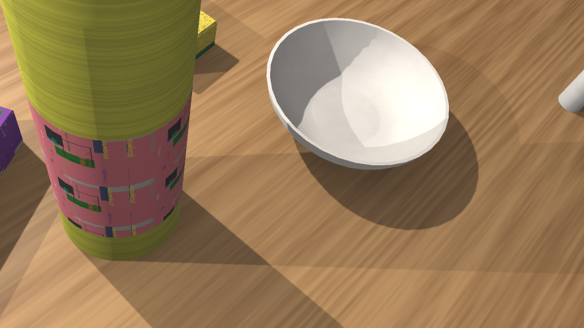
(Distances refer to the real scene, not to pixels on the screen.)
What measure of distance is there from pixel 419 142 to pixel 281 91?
0.132 meters

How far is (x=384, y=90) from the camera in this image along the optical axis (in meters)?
0.548

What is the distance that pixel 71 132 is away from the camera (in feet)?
0.915

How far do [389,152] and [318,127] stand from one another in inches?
2.65

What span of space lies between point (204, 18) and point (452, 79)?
0.264m

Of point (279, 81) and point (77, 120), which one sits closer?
point (77, 120)

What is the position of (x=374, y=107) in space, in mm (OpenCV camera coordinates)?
(80, -55, 539)

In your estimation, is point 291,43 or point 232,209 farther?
point 291,43

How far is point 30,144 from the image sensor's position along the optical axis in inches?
17.50

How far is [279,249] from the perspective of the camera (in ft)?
1.448

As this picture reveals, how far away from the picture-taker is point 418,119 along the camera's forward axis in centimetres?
52.3

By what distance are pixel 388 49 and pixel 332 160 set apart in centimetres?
15.6

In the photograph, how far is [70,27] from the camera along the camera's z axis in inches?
8.60

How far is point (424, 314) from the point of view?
1.437 ft

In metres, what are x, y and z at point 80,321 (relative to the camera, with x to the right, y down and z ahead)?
(-0.144, 0.107, 0.381)

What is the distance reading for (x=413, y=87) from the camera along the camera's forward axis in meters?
0.538

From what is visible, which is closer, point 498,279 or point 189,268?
point 189,268
